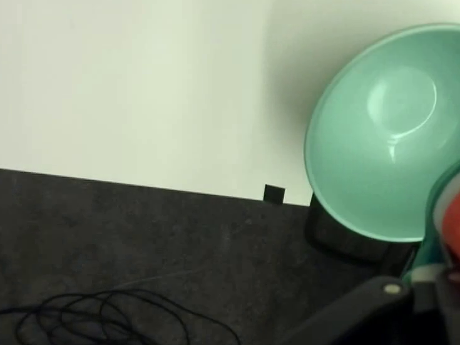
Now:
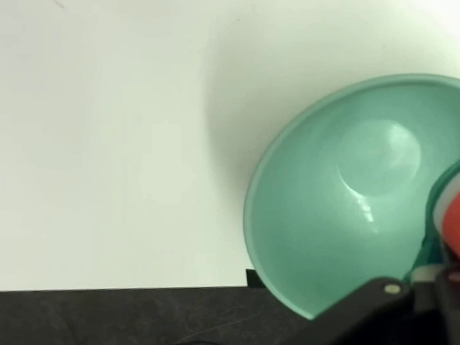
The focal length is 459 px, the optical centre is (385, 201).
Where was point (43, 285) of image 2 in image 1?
[83, 173]
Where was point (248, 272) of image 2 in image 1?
[267, 187]
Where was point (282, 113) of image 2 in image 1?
[330, 48]
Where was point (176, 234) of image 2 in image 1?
[214, 142]
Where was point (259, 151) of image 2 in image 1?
[303, 78]
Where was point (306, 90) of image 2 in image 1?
[354, 31]
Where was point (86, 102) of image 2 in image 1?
[167, 8]
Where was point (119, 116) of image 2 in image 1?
[193, 25]
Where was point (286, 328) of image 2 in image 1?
[230, 285]
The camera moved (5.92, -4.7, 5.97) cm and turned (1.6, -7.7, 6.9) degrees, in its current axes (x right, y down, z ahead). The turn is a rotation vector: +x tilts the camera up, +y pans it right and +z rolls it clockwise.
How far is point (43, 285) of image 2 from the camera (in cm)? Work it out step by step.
In image 1: (83, 173)
Lens distortion: small
With the camera's turn undone = (83, 173) rotated by (-1.6, 7.7, -6.9) degrees = (164, 218)
Parallax in x = 164 - 43 = 121 px
Pixels from centre = 164 - 385 = -221 px
Depth = (focal length · move right - pixels from centre · move ahead) / parallax = (459 · 5.92 - (-221) · 5.97) / 121 = (2717.28 - (-1319.37)) / 121 = 4036.65 / 121 = 33.4 cm
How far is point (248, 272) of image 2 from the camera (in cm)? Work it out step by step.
In image 1: (267, 187)
Lens distortion: small
With the camera's turn undone = (267, 187) rotated by (-1.6, 7.7, -6.9) degrees = (331, 210)
Parallax in x = 331 - 248 = 83 px
Pixels from centre = 331 - 385 = -54 px
Depth = (focal length · move right - pixels from centre · move ahead) / parallax = (459 · 5.92 - (-54) · 5.97) / 83 = (2717.28 - (-322.38)) / 83 = 3039.66 / 83 = 36.6 cm
